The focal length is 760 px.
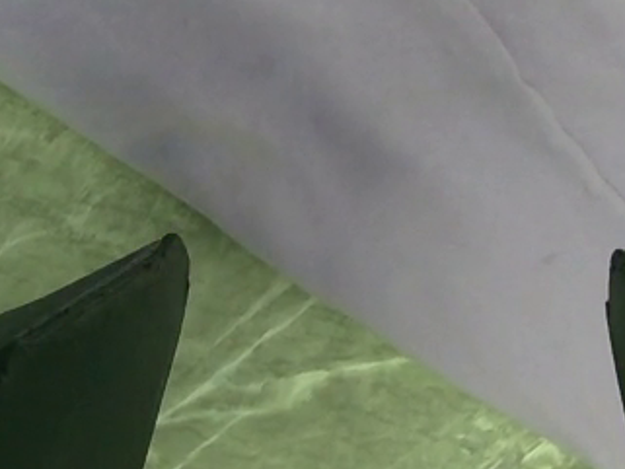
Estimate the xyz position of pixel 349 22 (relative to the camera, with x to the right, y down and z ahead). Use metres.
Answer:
(0.011, -0.065, 0.230)

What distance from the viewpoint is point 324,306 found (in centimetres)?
27.2

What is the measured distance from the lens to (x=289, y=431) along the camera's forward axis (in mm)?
289

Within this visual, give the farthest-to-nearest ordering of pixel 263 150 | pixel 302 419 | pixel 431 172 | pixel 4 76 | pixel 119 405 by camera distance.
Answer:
pixel 302 419, pixel 431 172, pixel 263 150, pixel 4 76, pixel 119 405

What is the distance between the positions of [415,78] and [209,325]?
105mm

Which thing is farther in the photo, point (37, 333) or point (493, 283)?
point (493, 283)

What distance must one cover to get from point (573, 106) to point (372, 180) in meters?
0.084

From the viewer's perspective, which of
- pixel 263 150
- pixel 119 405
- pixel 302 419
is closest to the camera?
pixel 119 405

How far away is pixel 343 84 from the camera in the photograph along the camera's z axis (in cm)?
23.8

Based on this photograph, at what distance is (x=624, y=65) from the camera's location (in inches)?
10.78

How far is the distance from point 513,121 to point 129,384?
7.14 inches

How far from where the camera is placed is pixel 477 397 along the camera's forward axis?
12.52 inches

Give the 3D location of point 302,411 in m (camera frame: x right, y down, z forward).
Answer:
(-0.003, 0.064, 0.288)

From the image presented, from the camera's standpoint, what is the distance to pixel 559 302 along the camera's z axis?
0.313 metres

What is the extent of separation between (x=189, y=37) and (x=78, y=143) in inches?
1.65

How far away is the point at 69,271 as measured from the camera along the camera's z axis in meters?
0.235

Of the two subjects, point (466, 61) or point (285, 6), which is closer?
point (285, 6)

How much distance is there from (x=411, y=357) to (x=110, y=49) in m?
0.159

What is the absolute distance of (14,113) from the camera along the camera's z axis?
211 millimetres

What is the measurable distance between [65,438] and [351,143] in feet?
0.513

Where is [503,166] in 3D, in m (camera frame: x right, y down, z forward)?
(0.070, -0.025, 0.273)

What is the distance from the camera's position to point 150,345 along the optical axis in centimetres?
13.8

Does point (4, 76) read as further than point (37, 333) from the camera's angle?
Yes
